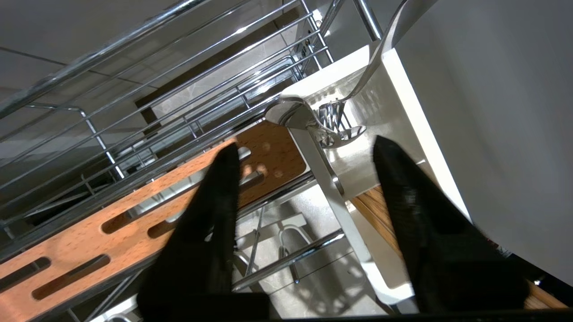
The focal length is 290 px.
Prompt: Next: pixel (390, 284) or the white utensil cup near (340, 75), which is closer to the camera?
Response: the white utensil cup near (340, 75)

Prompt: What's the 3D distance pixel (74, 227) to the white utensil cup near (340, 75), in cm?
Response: 19.7 cm

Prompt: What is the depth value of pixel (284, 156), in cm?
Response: 18.6 cm

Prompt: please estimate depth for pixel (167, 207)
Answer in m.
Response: 0.191 m

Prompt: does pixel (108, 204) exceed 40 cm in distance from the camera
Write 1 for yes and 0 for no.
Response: 0

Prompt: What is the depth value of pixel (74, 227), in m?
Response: 0.190 m

